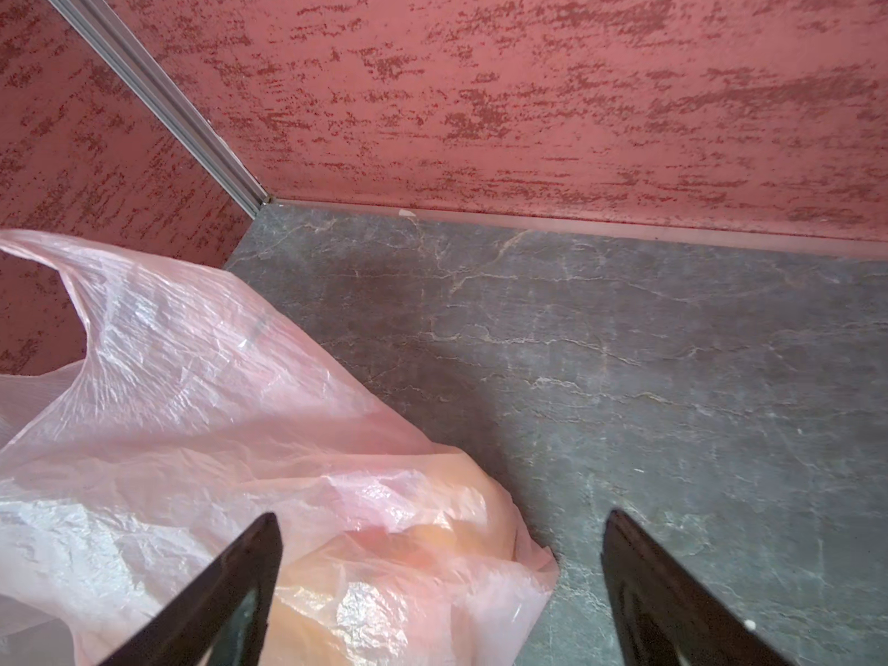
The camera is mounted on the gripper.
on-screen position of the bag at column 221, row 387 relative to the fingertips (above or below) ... above
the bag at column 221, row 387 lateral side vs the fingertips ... left
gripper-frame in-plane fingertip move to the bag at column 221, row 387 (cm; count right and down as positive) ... (-11.0, 2.9)
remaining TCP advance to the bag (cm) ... 10.2
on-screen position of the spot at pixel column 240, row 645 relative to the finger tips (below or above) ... below
